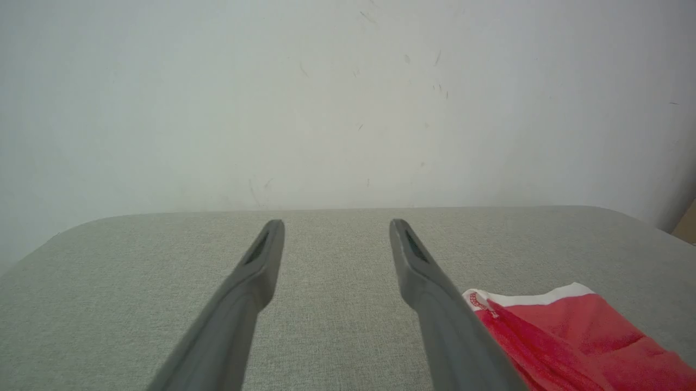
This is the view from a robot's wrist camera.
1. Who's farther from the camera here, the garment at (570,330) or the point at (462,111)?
point at (462,111)
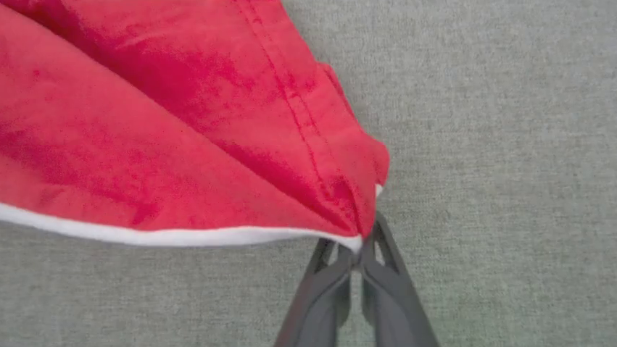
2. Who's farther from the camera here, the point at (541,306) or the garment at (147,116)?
garment at (147,116)
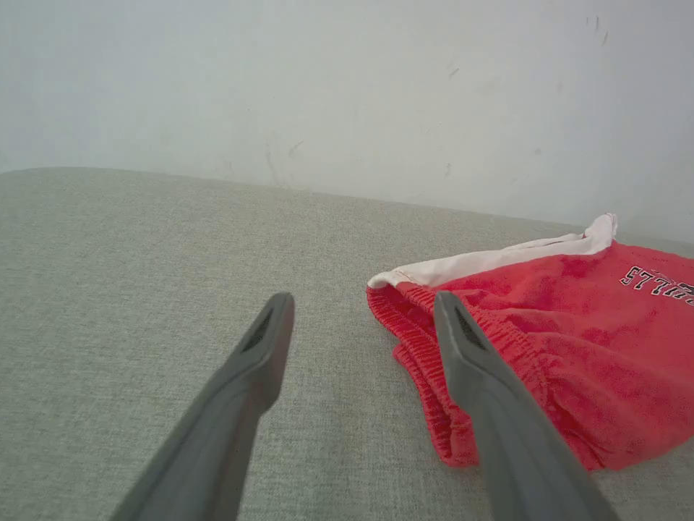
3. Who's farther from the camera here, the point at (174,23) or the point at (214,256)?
point at (174,23)
